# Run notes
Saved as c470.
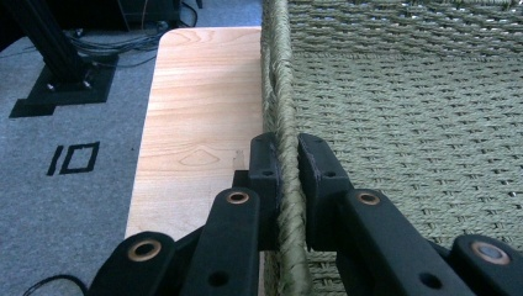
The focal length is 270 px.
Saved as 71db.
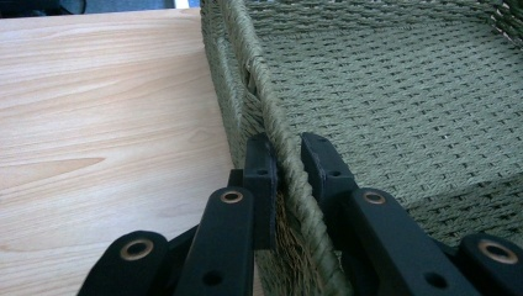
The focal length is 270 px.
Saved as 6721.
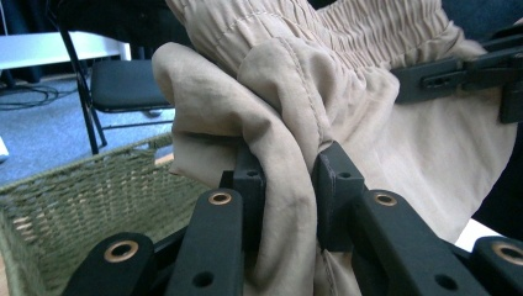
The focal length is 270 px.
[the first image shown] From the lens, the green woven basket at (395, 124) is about 23.0 cm away.
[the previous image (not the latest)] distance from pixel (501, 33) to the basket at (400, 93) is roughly 19.9 cm
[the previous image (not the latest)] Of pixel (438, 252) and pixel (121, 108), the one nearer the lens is pixel (438, 252).
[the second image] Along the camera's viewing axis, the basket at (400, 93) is 25.0 cm out.
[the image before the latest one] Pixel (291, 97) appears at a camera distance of 23.4 cm.
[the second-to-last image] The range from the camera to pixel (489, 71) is 28.1 cm.
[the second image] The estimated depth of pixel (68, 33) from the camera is 27.2 cm.
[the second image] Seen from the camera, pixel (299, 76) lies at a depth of 25.0 cm.
